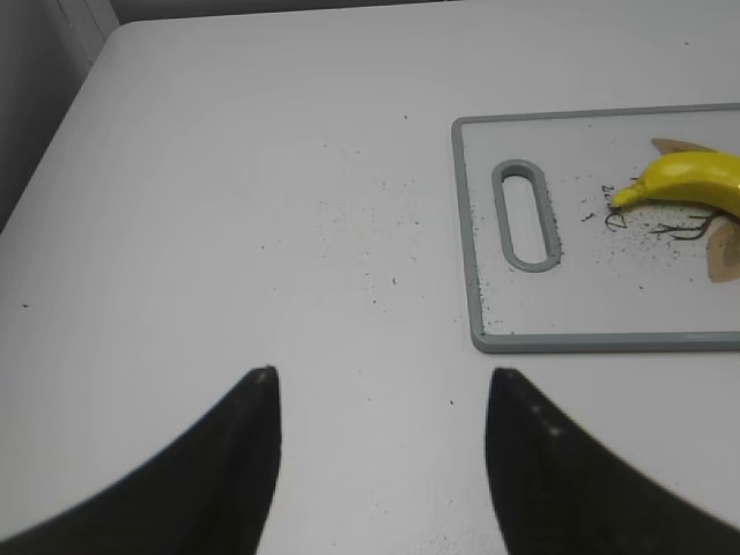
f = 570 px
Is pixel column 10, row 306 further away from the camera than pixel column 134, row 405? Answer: yes
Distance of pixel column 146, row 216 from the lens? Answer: 46.2 centimeters
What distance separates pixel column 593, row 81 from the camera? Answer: 52.0 centimeters
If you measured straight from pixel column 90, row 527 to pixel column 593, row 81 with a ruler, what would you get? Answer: 54.6 centimeters
